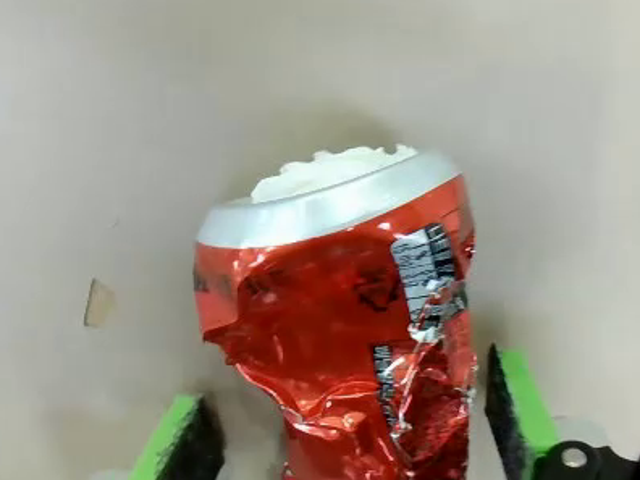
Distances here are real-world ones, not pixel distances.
line length pixel x=632, y=75 to pixel x=369, y=406: 4 inches
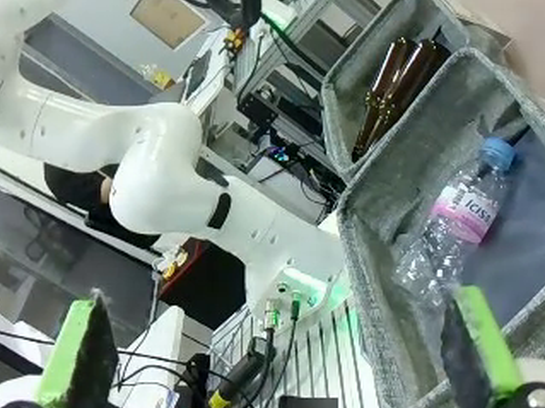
line length pixel x=506, y=204 to pixel x=183, y=29: 119 inches
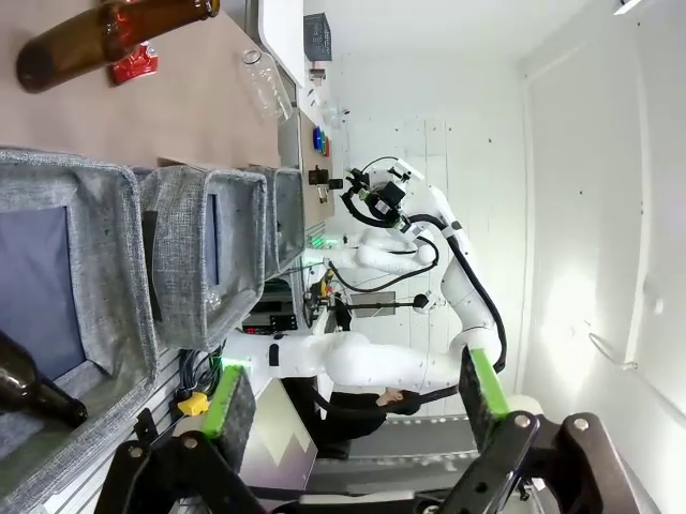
line length pixel x=125, y=468 to pixel x=461, y=19: 128 inches
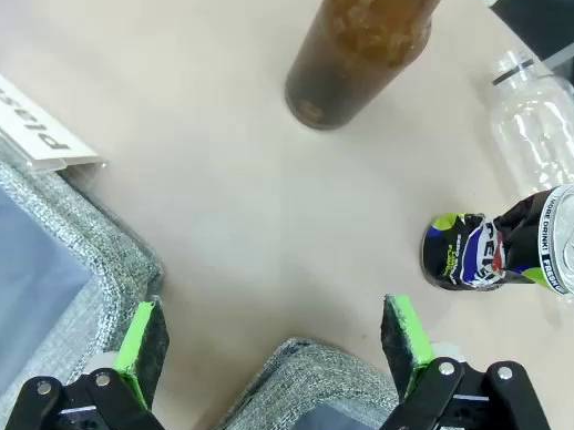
line length pixel x=336, y=7 to pixel x=192, y=306: 8 inches
